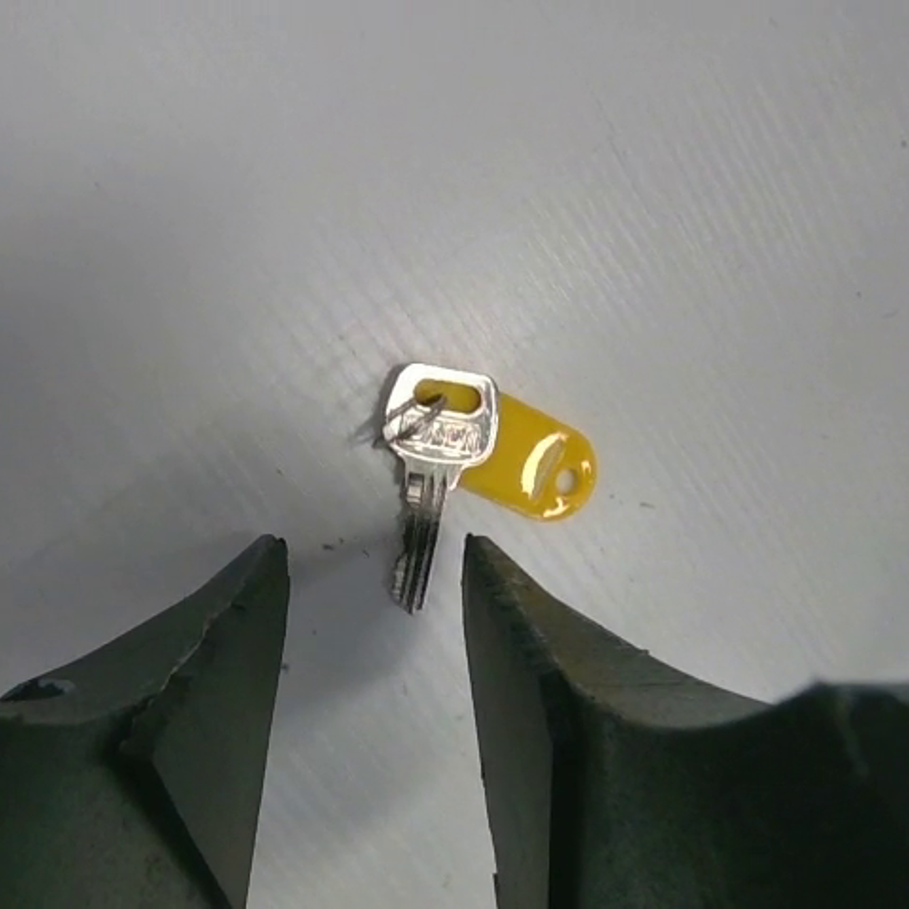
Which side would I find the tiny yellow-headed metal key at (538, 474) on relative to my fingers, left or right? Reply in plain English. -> Pretty sure it's right.
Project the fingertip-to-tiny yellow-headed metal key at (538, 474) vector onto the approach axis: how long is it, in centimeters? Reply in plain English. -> Approximately 2.1 cm.
